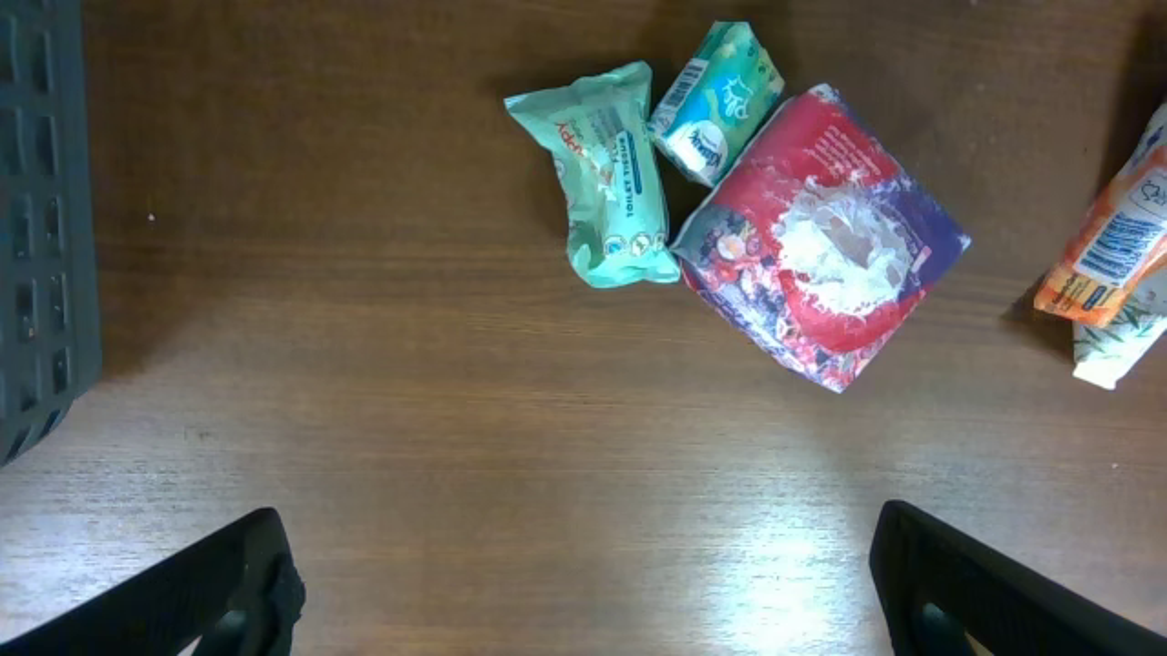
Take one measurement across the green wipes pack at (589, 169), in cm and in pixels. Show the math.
Real size ≈ 11.5 cm
Opposite edges: (576, 80), (607, 286)
Apparent size = √((607 − 576)² + (286 − 80)²) = 208 px
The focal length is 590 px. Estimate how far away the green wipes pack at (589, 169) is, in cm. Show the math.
Depth = focal length × real size / apparent size = 590 × 11.5 / 208 = 32.6 cm
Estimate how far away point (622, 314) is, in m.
0.375
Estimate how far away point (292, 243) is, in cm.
34.0
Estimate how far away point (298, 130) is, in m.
0.330
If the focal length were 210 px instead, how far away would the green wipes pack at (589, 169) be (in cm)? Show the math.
Depth = focal length × real size / apparent size = 210 × 11.5 / 208 = 11.6 cm
